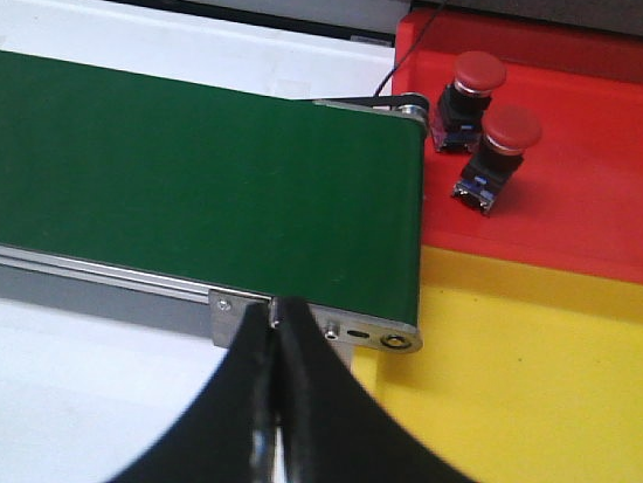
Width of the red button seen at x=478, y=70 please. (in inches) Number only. 1.4
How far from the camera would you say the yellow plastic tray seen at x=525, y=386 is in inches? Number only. 13.7
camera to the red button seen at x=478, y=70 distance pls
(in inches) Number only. 16.1
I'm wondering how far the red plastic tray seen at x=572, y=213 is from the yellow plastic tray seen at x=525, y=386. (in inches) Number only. 5.8
